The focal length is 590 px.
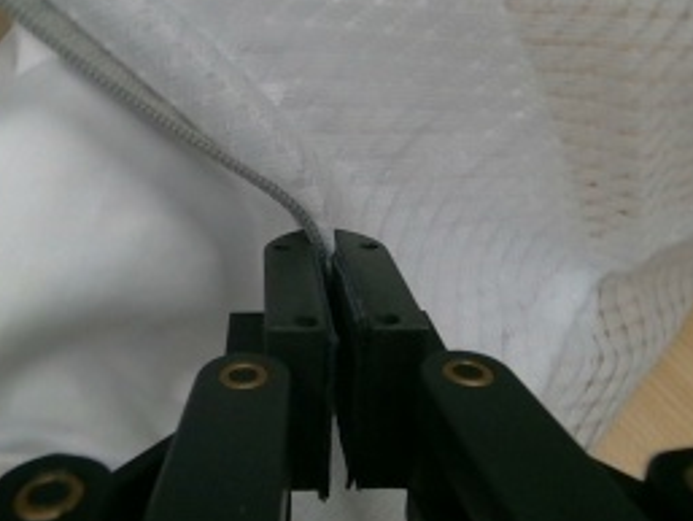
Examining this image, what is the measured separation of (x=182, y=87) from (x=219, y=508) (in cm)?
9.7

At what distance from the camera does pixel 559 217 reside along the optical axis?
0.667ft

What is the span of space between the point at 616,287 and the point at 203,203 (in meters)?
0.137

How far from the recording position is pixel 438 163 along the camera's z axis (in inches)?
7.49

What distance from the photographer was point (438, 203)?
192 millimetres

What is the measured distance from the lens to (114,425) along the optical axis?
15.1 cm

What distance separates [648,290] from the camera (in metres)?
0.209

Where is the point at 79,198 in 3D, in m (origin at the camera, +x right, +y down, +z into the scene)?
(-0.076, -0.018, 0.158)

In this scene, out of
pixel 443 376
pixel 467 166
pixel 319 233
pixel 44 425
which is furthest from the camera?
pixel 467 166

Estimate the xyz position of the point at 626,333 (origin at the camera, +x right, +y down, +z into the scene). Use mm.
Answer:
(89, 23, 201)

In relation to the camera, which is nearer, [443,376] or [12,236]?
[443,376]

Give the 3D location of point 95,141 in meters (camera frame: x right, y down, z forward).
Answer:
(-0.073, -0.035, 0.163)

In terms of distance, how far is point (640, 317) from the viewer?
0.671 ft

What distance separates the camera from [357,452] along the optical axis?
0.079 metres

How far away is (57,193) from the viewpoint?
0.517ft

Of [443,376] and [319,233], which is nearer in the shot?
[443,376]

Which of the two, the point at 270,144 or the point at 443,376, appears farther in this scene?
the point at 270,144

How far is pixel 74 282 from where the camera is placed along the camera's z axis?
154 millimetres

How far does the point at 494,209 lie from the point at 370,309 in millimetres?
127

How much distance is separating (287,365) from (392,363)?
14 mm

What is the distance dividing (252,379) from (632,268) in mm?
175

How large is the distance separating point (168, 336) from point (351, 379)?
0.098 meters

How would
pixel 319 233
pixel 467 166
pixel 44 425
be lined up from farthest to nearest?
pixel 467 166 > pixel 44 425 > pixel 319 233
